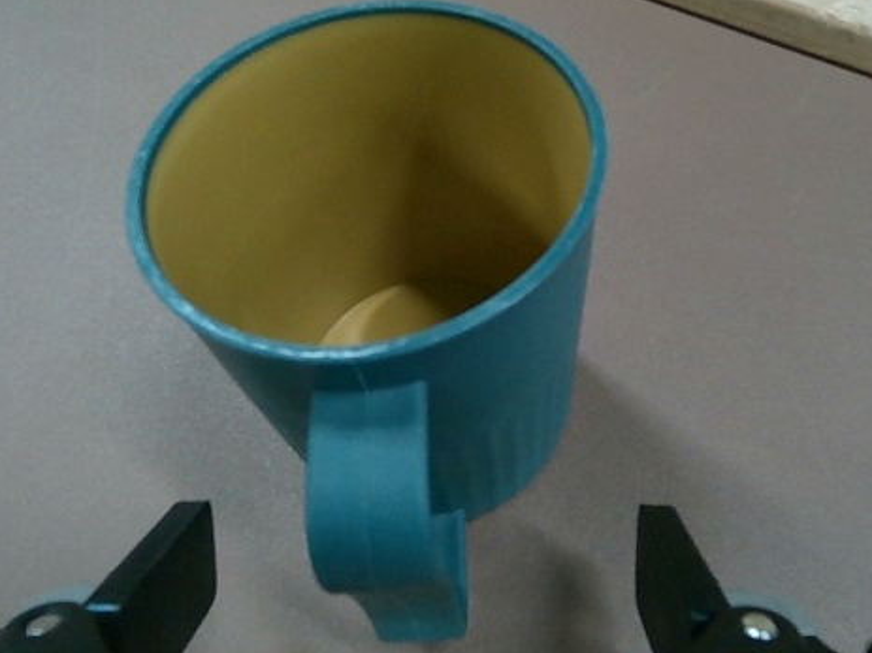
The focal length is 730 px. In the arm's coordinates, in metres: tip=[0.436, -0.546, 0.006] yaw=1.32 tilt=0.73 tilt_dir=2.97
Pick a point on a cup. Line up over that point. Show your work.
Cup: pixel (503, 377)
Where the gripper would land: (425, 547)
Offset right in the image ≈ 0.021 m
Offset up in the image ≈ 0.008 m
Image right, in the arm's axes = (cos(yaw), sin(yaw)) = (cos(1.32), sin(1.32)) = (0.248, 0.969)
Image up, in the arm's axes = (-sin(yaw), cos(yaw)) = (-0.969, 0.248)
Move = offset right · image right + offset up · image up = 0.021 · (0.248, 0.969) + 0.008 · (-0.969, 0.248) = (-0.003, 0.022) m
Target = tip + move = (0.436, -0.546) + (-0.003, 0.022) = (0.433, -0.524) m
Length of the move = √((-0.003)² + 0.022²) = 0.022 m
Lined up already (within 0.02 m)? 0.022 ≥ 0.02, so no
